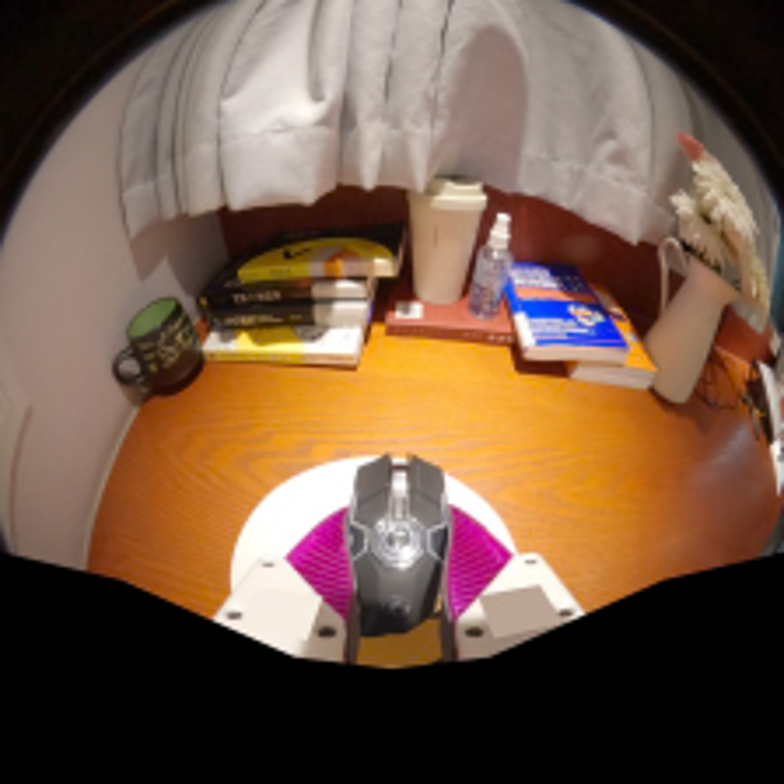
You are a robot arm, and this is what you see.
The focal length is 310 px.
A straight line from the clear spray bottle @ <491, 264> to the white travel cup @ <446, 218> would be 7.3 centimetres long.
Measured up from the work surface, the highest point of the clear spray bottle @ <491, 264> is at 14.5 centimetres.
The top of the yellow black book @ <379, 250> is 9.7 centimetres above the work surface.
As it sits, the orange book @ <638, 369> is 3.8 centimetres tall.
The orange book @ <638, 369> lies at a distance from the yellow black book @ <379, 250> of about 37.1 centimetres.
